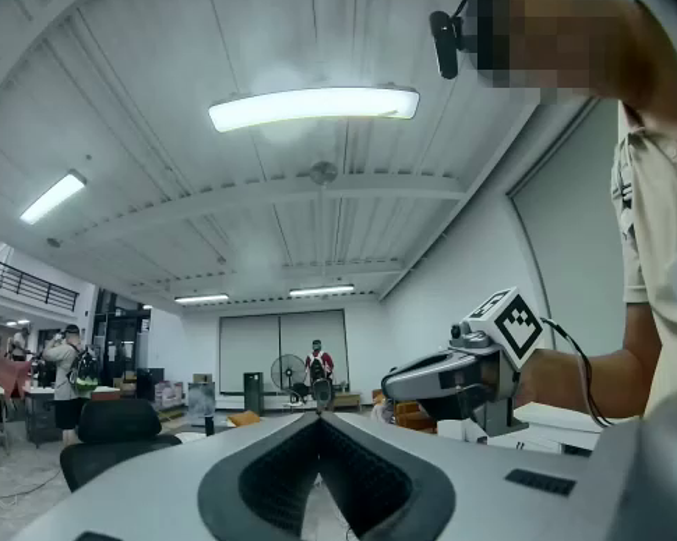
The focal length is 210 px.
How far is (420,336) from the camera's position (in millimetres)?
3540

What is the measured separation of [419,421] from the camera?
2.161 metres

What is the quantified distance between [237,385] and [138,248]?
403.7cm

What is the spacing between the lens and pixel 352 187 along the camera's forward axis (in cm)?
197.7

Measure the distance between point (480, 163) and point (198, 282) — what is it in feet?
15.300

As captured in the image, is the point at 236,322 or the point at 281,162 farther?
the point at 236,322

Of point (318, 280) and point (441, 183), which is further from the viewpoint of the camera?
point (318, 280)

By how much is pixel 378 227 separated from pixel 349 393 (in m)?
3.710

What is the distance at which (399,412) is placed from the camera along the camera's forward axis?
7.865 ft

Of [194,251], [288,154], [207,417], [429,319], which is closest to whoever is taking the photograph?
[207,417]

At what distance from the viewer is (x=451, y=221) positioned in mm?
2749

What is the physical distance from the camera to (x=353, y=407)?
13.829 ft

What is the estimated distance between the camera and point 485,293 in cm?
212.4

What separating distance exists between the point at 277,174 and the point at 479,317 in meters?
2.103

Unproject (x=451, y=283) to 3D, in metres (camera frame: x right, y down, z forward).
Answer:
(1.552, 0.146, 2.757)

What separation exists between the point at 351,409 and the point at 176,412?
14.017ft

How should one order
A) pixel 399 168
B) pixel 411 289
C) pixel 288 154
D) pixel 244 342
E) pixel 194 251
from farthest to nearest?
1. pixel 244 342
2. pixel 411 289
3. pixel 194 251
4. pixel 399 168
5. pixel 288 154

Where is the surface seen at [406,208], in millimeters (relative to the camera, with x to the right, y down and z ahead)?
(847, -781, 2598)

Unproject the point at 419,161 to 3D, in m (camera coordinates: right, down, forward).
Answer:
(0.784, -1.070, 1.944)

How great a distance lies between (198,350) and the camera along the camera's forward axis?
465.4 centimetres

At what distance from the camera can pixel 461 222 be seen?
253.7 cm

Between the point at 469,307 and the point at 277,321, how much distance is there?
4425 millimetres

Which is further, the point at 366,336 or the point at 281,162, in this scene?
the point at 366,336
